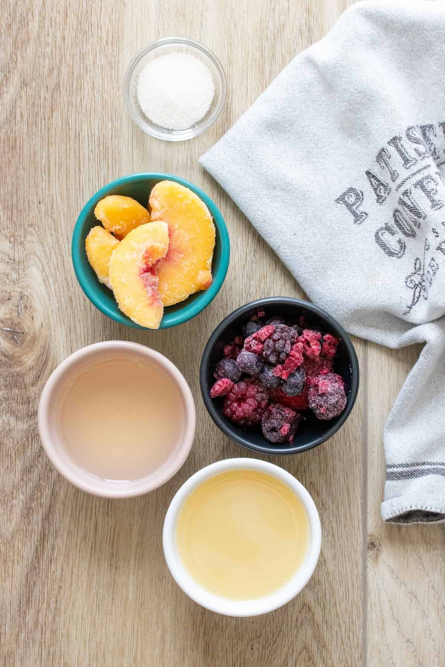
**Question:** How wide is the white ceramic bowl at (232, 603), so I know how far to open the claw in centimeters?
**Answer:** Approx. 11.1 cm.

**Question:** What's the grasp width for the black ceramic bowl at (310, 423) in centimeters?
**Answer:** Approx. 11.5 cm.

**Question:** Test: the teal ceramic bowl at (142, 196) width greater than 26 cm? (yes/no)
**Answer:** No.

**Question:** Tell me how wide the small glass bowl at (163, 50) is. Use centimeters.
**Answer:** Approx. 7.9 cm.

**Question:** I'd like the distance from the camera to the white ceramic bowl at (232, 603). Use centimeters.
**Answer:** Approx. 68.2 cm.

